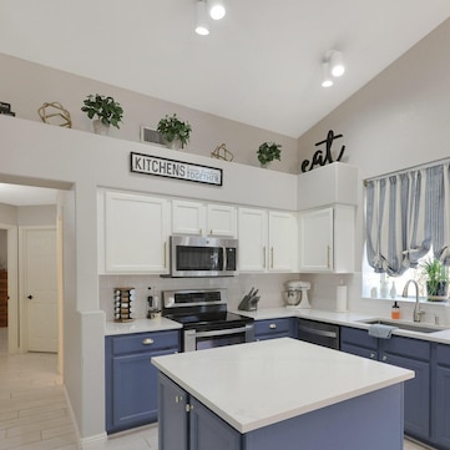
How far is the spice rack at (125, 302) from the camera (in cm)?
347.5
